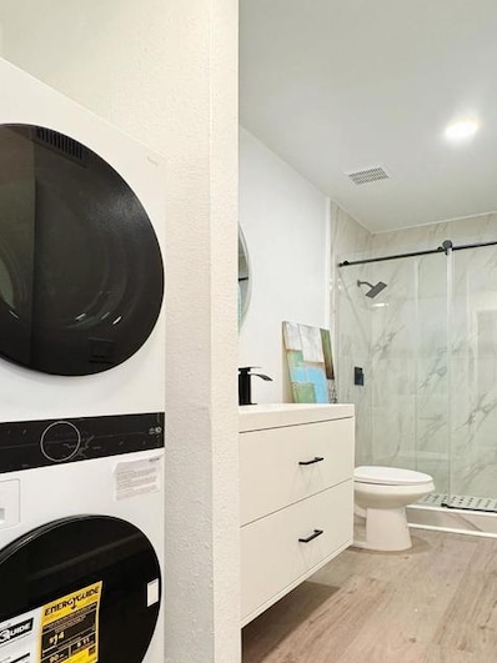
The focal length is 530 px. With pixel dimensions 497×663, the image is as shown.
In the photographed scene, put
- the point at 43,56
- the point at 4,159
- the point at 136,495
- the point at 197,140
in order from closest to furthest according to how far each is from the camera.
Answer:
1. the point at 4,159
2. the point at 136,495
3. the point at 197,140
4. the point at 43,56

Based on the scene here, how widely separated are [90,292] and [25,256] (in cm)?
16

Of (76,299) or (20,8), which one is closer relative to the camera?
(76,299)

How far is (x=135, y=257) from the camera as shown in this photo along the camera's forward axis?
1201 mm

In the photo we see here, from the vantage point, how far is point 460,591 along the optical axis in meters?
2.29

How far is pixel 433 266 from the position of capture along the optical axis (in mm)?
3892

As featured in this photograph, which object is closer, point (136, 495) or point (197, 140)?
point (136, 495)

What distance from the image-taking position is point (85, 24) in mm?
1755

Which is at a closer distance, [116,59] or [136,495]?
[136,495]

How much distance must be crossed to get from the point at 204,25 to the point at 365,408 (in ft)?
9.59

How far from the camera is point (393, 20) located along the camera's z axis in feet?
6.99

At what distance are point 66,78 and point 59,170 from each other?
0.86 meters

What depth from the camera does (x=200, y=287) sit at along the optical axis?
1.44m

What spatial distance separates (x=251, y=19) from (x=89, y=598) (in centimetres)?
202

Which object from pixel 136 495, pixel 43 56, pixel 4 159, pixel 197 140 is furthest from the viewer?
pixel 43 56

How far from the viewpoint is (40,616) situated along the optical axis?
2.92 feet

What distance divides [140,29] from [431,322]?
290 centimetres

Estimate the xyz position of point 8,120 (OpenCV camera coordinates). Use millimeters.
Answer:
(-439, -376, 999)

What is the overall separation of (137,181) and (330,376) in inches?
95.3

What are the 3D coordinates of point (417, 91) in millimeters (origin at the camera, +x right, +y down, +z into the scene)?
(740, -1036, 2563)

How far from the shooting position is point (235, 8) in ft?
5.34

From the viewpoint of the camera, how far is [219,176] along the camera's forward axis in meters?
1.49

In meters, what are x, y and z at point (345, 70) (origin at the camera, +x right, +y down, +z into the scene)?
(0.39, -1.06, 2.40)
